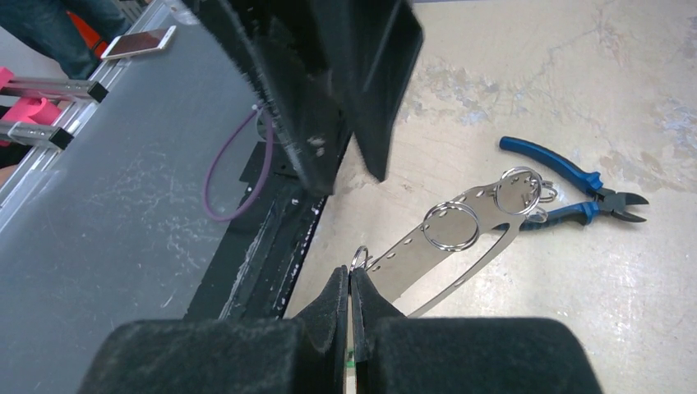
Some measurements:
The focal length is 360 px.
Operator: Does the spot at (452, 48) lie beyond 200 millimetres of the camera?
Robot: Yes
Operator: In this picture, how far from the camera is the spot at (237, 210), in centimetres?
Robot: I'd estimate 45.3 centimetres.
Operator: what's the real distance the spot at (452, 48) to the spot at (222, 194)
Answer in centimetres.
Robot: Around 38.1 centimetres, point to point.
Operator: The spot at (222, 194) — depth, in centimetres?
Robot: It's about 47.3 centimetres away.
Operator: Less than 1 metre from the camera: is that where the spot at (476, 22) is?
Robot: Yes
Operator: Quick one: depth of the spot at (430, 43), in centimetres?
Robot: Estimated at 52.4 centimetres.
